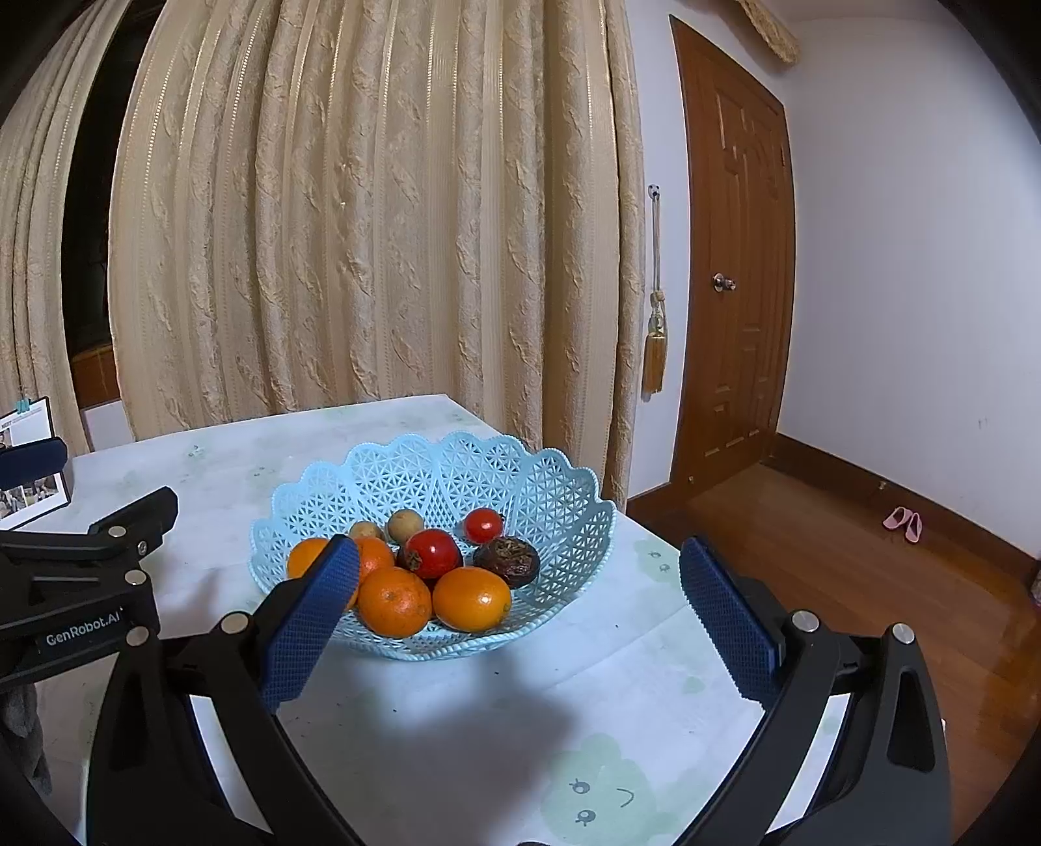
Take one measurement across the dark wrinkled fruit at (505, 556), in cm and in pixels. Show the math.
Physical span ≈ 3.8 cm
Endpoints: (483, 543), (537, 576)
Span in the image = sqrt((537 - 483)^2 + (576 - 543)^2) = 63 px
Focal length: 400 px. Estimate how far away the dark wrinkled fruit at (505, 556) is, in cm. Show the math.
Depth = focal length * physical span / span in the image = 400 * 3.8 / 63 = 24.1 cm
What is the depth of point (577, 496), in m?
0.26
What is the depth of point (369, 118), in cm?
51.8
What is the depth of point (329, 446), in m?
0.43
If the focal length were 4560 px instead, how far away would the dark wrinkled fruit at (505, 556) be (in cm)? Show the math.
Depth = focal length * physical span / span in the image = 4560 * 3.8 / 63 = 275.0 cm
